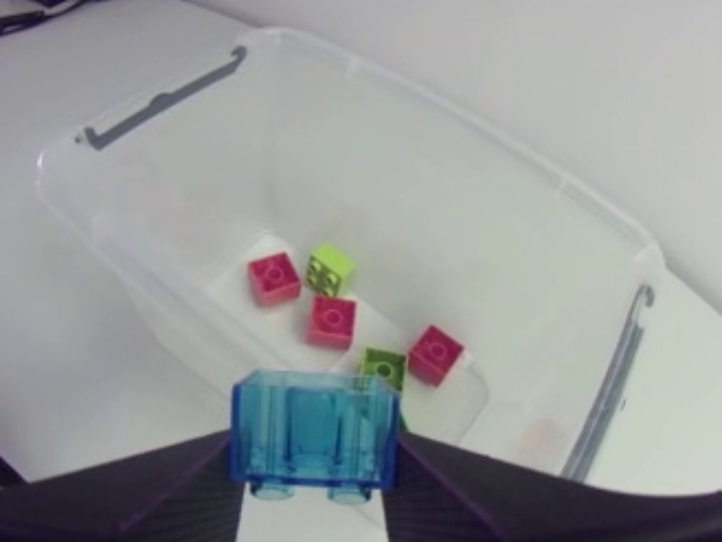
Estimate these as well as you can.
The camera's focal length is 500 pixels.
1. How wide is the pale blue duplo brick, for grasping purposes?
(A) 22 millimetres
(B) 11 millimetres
A
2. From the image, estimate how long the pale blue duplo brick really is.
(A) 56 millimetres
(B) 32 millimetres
B
